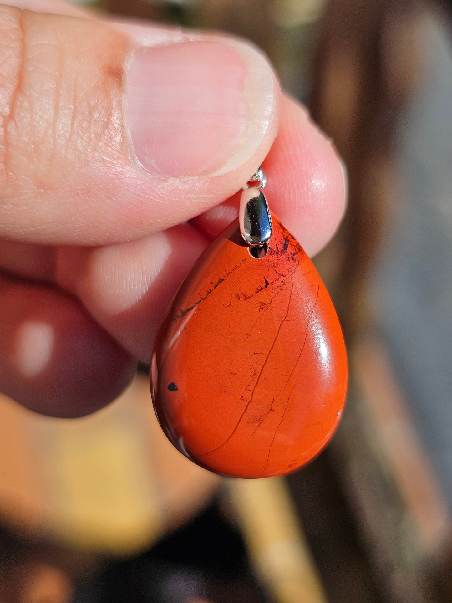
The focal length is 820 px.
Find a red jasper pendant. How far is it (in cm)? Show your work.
Pixel: (250, 359)
Edges: (243, 476), (273, 216)
Span in the image = sqrt((273 - 243)**2 + (476 - 216)**2) = 262 px
Real span ~ 2.8 cm
Depth = focal length * real span / span in the image = 820 * 2.8 / 262 = 8.8 cm
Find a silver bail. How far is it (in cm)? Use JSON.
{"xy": [255, 212], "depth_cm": 9.0}
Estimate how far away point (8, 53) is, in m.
0.083
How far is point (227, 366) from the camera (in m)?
0.086
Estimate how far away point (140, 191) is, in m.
0.092
